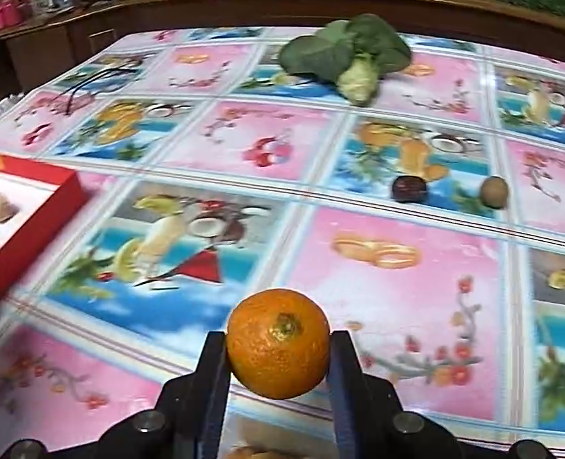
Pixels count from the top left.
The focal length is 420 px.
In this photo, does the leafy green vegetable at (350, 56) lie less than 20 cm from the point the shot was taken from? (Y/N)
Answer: N
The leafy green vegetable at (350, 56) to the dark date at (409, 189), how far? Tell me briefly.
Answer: About 18.0 cm.
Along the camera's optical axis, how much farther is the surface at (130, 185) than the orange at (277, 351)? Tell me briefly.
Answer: Something like 20.7 cm.
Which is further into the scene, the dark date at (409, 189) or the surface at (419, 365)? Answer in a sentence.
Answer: The dark date at (409, 189) lies farther out.
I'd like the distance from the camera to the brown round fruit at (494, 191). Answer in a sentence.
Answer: The camera is 25.8 cm from the brown round fruit at (494, 191).
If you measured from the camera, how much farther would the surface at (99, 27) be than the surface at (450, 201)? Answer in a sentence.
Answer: The surface at (99, 27) is farther by 100.7 cm.
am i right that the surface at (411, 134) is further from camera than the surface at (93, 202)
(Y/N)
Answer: Y
